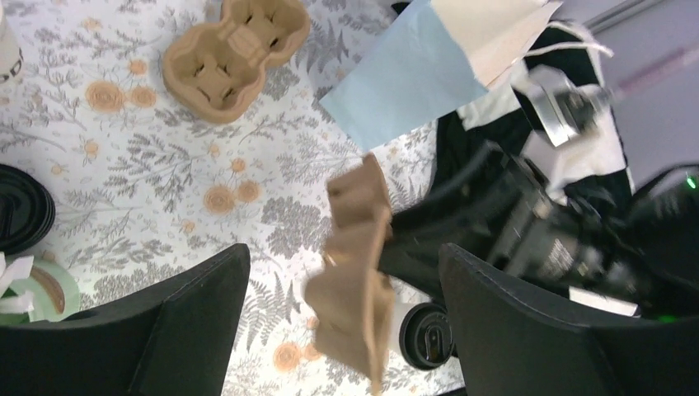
With a left-right mirroring error, which side of the gripper would the round black plastic lid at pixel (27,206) show up on in the camera image, right or left? right
Would the round black plastic lid have to move rightward in the picture to reach its centre? yes
